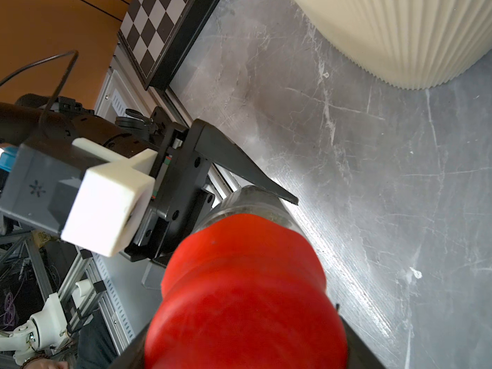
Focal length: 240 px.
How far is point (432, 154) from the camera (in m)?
0.25
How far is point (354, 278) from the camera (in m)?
0.31
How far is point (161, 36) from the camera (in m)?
0.42
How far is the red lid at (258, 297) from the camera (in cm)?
6.7
